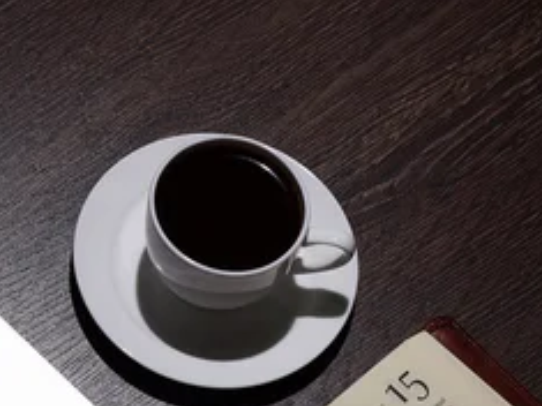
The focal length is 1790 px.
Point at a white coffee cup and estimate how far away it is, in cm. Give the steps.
Pixel: (231, 224)
Edges: (146, 201), (351, 254)
Apparent size = √((351 − 146)² + (254 − 201)²) = 212 px
Physical size ≈ 9.3 cm
Distance = focal length × physical size / apparent size = 1790 × 9.3 / 212 = 78.5 cm
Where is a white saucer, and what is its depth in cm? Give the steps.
Pixel: (192, 326)
Edges: (74, 238), (330, 342)
Apparent size = √((330 − 74)² + (342 − 238)²) = 276 px
Physical size ≈ 12.6 cm
Distance = focal length × physical size / apparent size = 1790 × 12.6 / 276 = 81.7 cm
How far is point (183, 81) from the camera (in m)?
0.869
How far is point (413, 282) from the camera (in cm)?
84.4
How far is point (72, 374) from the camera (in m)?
0.837
